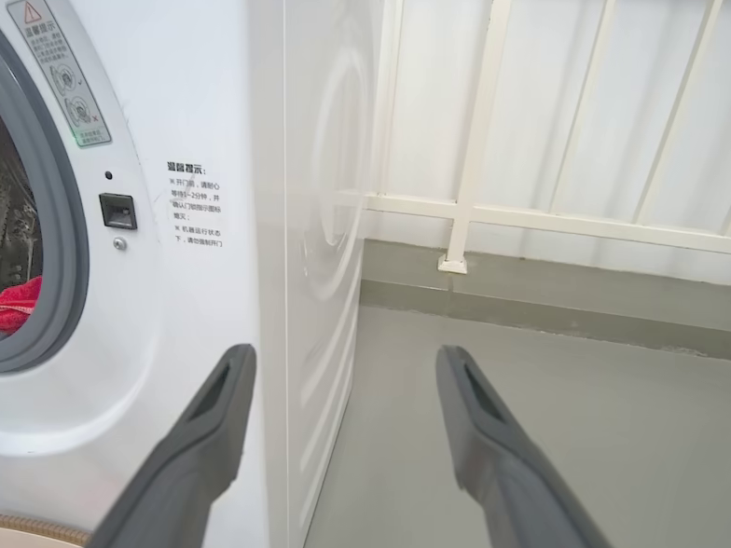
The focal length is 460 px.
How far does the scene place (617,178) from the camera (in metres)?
1.055

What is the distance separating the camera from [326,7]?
30.5 centimetres

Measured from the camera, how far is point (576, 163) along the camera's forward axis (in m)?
1.050

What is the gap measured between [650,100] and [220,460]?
1.167m

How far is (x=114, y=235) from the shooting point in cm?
27.8

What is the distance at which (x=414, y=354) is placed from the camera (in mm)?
887

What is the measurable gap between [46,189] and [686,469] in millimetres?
883

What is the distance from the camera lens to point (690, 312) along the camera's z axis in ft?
3.313

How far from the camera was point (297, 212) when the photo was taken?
0.310 meters

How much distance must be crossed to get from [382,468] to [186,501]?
64.7 cm

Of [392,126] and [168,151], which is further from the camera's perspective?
[392,126]

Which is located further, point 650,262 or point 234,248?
point 650,262

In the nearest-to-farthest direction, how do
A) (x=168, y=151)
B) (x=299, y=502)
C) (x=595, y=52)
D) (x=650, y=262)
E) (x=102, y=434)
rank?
(x=168, y=151) → (x=102, y=434) → (x=299, y=502) → (x=595, y=52) → (x=650, y=262)

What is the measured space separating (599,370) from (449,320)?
0.299 metres

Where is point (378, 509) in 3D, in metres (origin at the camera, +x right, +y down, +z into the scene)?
(0.016, 0.311, 0.596)

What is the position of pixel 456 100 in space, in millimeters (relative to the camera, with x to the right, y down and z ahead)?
(192, -372, 997)

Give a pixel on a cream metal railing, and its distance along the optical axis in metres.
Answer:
[573,218], 1.035 metres

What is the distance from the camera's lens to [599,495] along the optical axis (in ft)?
2.130
